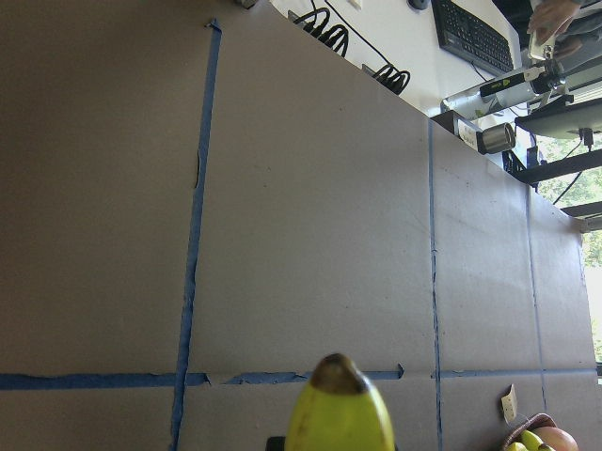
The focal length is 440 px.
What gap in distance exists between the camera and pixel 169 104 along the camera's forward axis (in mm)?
384

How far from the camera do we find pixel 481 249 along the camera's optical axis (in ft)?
2.531

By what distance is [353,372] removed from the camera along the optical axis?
22.4 cm

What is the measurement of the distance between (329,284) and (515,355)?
504 millimetres

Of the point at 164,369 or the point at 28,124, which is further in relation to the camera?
the point at 164,369

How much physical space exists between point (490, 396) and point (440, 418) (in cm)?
15.9

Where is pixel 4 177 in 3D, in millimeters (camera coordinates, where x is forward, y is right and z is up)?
(289, -197, 34)

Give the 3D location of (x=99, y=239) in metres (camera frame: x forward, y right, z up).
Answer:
(0.324, -0.150, -0.008)

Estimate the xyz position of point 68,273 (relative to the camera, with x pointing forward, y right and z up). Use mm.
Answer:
(306, -163, -32)

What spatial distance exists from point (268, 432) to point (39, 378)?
20.2 centimetres

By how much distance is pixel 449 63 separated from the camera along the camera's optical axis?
1.038 m

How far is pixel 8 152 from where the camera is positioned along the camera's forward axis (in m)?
0.293

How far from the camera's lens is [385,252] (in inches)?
22.47

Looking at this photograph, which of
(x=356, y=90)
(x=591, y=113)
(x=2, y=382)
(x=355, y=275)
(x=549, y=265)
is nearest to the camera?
(x=2, y=382)

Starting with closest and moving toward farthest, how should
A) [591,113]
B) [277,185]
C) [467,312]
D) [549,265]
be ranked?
[277,185] → [467,312] → [591,113] → [549,265]

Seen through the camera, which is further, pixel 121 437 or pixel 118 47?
pixel 118 47

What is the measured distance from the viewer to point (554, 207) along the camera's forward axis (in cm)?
110.9

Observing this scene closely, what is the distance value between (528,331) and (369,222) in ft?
1.682

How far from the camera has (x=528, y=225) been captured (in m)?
0.955

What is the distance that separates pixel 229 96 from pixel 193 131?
6.1 centimetres

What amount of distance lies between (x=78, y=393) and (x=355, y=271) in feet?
1.041

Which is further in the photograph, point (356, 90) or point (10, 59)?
point (356, 90)

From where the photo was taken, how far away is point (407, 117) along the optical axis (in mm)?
668
